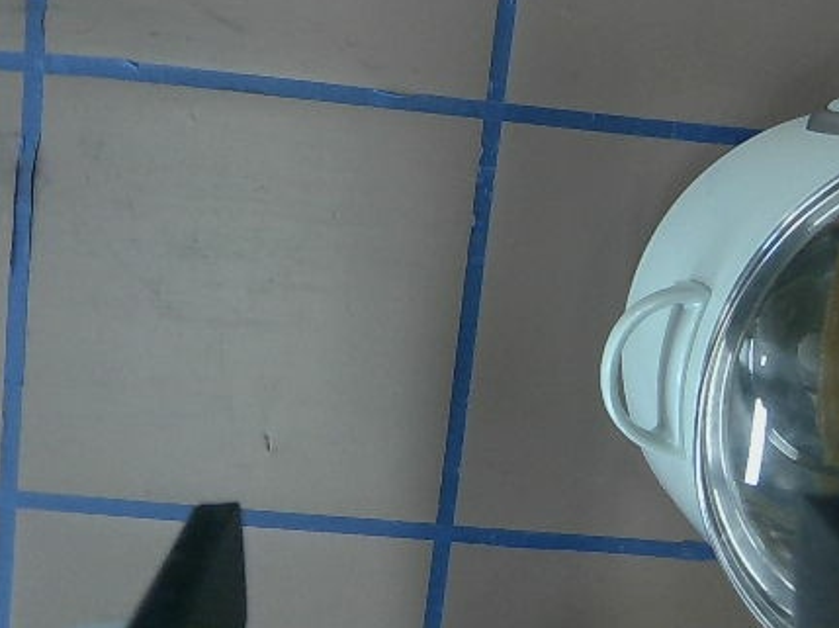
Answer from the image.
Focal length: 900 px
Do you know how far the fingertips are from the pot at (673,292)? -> Around 240 millimeters.
